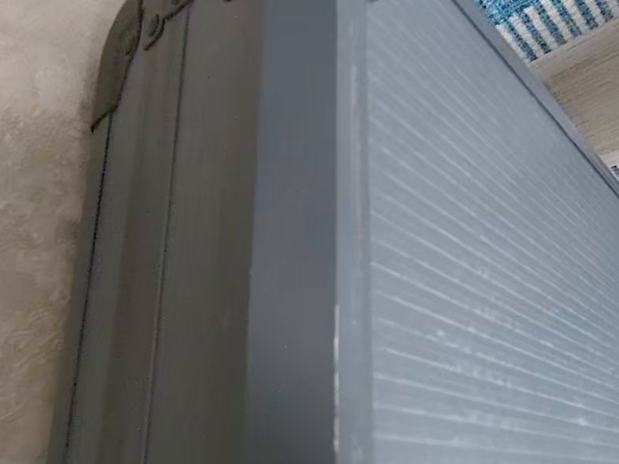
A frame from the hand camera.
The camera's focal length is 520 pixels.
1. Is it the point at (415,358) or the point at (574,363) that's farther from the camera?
The point at (574,363) lies farther out.
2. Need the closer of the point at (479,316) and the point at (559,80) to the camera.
Should be the point at (479,316).
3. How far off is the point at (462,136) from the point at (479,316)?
Around 2 inches, point to point.
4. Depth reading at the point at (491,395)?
It's about 5 inches away.
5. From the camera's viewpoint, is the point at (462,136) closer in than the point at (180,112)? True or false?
False.
